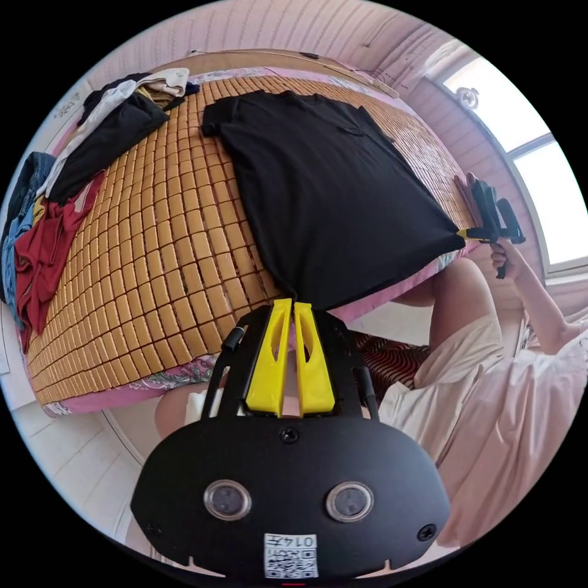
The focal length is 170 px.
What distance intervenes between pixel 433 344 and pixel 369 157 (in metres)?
0.554

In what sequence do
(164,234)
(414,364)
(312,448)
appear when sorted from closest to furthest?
(312,448), (164,234), (414,364)

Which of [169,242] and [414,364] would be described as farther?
[414,364]

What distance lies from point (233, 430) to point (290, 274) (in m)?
0.238

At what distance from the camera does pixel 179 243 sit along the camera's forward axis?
23.0 centimetres

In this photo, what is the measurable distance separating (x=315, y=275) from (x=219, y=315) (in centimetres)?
16.1

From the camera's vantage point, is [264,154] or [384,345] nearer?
[264,154]

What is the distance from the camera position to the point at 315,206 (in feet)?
0.958

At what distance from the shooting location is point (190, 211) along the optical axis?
237 millimetres

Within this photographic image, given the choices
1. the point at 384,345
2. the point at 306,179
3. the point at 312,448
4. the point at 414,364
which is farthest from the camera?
the point at 384,345

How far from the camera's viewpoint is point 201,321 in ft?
0.768

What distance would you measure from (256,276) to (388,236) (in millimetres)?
293

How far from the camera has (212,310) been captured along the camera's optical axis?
0.240 metres

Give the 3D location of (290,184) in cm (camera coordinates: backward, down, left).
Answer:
(-27.6, -21.2, 1.1)

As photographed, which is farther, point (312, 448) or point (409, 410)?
point (409, 410)

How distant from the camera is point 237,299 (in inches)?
9.96

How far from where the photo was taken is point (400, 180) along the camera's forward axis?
1.210 ft

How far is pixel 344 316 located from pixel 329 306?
0.050 m

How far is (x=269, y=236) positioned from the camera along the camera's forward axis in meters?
0.264

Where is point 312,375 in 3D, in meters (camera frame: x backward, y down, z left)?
(-0.073, 0.033, -0.007)

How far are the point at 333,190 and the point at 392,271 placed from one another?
0.208m

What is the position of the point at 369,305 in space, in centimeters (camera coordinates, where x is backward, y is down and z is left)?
(-33.9, 1.1, -15.1)

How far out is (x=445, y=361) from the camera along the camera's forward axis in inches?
12.18
